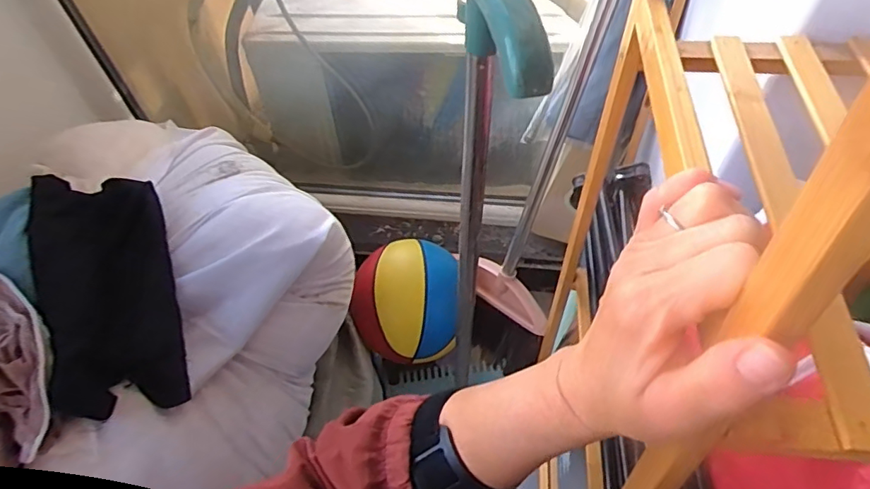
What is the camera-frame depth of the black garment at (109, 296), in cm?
55.1
